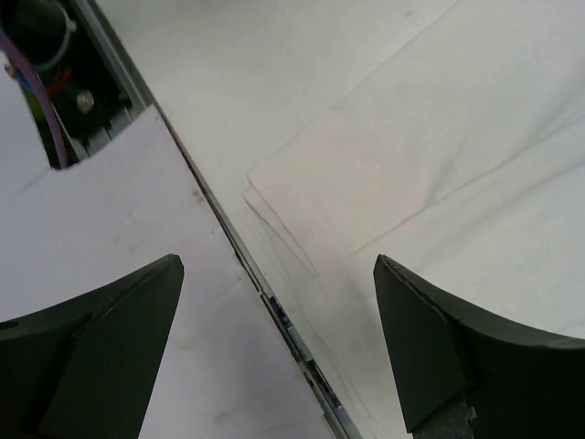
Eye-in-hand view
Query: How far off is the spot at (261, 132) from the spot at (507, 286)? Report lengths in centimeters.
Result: ~20.9 centimeters
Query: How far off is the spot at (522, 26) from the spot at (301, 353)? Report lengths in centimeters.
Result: ~27.4 centimeters
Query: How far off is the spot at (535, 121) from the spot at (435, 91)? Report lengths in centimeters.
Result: ~6.6 centimeters
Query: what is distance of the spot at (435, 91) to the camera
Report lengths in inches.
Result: ~9.8 inches
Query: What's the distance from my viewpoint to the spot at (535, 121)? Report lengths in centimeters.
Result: ~23.0 centimeters
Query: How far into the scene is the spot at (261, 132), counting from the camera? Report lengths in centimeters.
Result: ~28.7 centimeters
